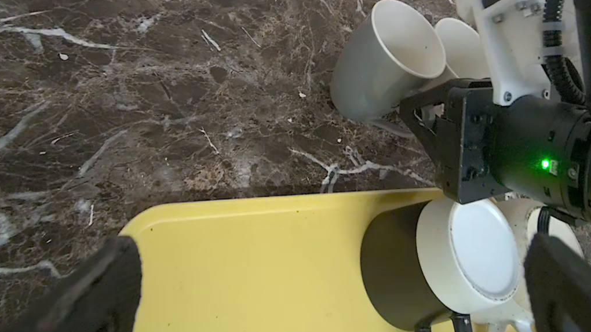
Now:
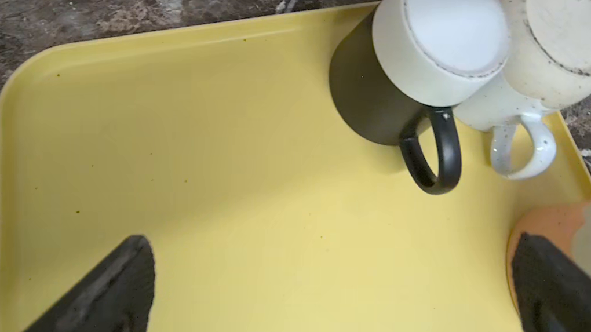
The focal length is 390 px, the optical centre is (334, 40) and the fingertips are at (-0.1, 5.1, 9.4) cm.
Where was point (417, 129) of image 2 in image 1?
[432, 321]
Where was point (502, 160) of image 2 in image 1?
out of view
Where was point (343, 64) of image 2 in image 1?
[378, 251]
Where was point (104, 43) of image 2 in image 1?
[196, 206]
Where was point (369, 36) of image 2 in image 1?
[410, 238]
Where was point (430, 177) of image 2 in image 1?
out of view
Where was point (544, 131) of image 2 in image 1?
out of view
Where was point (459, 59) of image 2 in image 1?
[486, 282]
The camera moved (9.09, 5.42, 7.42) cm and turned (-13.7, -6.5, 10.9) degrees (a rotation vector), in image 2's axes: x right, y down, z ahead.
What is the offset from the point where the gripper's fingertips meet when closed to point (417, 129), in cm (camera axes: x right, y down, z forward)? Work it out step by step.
In image 1: (432, 321)
Lens distortion: small
With the camera's turn undone = (432, 321) rotated by (13.7, 6.5, -10.9) degrees = (505, 182)
Parallax in x = 505 - 417 = 88 px
Pixels from centre = 505 - 334 = 171 px
Depth = (focal length * move right - pixels from centre * move ahead) / parallax = (390 * 9.09 - 171 * 7.42) / 88 = (3545.1 - 1268.82) / 88 = 2276.28 / 88 = 25.9 cm
Right of the camera: about 5.5 cm
Down from the camera: about 5.5 cm
Offset = (right, down, depth) - fingertips = (5.5, 5.5, 25.9) - (-0.1, 5.1, 9.4) = (5.6, 0.4, 16.5) cm
Between the fingers? no
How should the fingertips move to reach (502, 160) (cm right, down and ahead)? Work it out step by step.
In image 1: out of view, so can't triangulate
Depth: about 28.9 cm
Right of the camera: about 12.4 cm
Down from the camera: about 8.3 cm
Offset = (right, down, depth) - fingertips = (12.4, 8.3, 28.9) - (-0.1, 5.1, 9.4) = (12.5, 3.2, 19.5) cm
Between the fingers? no
